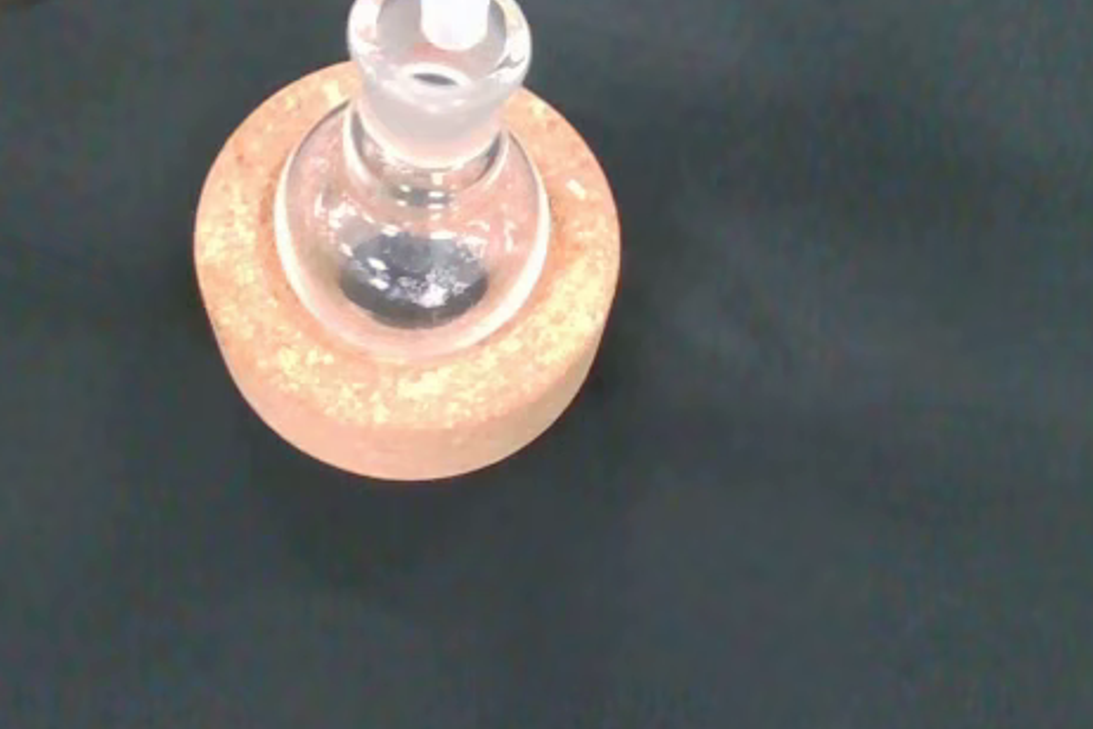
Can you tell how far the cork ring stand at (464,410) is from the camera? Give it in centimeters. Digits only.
25.9
